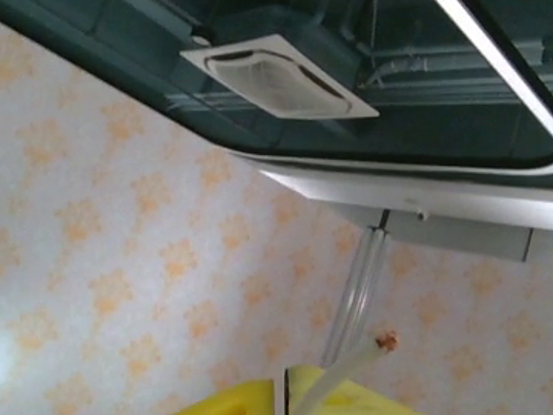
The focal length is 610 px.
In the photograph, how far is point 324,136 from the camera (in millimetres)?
4440

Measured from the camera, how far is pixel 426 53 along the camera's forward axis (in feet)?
10.421

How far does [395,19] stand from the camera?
3412 millimetres

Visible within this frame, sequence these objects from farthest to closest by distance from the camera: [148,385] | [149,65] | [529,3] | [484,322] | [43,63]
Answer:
[149,65] > [529,3] > [484,322] > [148,385] > [43,63]

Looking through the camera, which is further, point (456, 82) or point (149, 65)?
point (149, 65)

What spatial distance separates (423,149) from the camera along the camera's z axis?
3846 mm

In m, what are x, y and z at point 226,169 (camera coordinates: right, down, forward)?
(-0.066, -0.051, 0.800)

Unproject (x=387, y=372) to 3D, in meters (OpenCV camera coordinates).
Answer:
(0.169, 0.249, 0.925)

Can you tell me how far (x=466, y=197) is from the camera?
152.91 inches

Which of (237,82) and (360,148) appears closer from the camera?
(237,82)

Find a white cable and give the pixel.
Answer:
(311, 394)

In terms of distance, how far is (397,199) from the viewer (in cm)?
459.6

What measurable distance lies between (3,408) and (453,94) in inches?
129.88

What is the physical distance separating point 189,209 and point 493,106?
3247 mm

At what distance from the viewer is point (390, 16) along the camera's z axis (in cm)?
344.2

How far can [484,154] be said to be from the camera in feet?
11.726

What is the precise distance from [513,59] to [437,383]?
1.881 metres

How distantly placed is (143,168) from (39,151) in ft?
0.411
